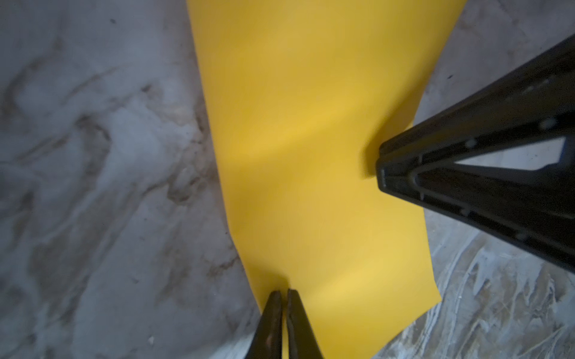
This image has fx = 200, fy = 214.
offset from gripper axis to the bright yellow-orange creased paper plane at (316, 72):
Right: 0.014 metres; up: 0.090 metres
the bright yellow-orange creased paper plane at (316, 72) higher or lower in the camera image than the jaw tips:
Higher
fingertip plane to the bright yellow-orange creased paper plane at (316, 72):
0.030 metres
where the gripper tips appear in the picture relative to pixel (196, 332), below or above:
Above
